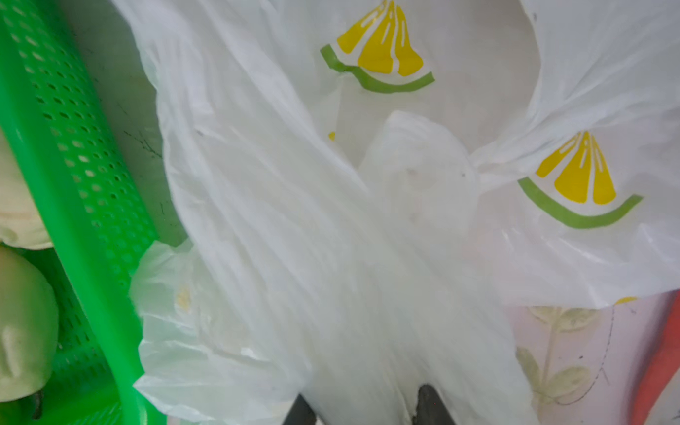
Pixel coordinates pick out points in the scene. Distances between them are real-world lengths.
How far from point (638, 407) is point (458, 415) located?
0.657 feet

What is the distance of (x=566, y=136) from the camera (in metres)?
0.110

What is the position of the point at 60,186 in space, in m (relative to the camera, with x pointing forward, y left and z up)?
(0.134, 0.106, 0.009)

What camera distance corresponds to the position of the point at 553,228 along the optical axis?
141 mm

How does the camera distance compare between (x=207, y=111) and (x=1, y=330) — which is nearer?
(x=207, y=111)

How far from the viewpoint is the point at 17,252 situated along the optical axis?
0.702 ft

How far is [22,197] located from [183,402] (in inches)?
4.95

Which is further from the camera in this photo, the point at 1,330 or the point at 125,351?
the point at 1,330

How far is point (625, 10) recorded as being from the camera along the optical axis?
0.098 m

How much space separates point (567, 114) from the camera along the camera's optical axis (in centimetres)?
10.6

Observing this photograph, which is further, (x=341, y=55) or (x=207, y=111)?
(x=341, y=55)

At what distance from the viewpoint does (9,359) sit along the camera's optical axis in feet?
0.626

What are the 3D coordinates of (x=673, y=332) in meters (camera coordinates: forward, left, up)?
(0.187, -0.204, -0.068)

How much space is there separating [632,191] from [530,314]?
101 millimetres

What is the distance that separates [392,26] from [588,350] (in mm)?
222

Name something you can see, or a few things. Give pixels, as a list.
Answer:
- thin white lemon-print plastic bag [252,174]

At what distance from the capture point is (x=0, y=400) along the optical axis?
19.9 centimetres

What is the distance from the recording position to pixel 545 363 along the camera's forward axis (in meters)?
0.207
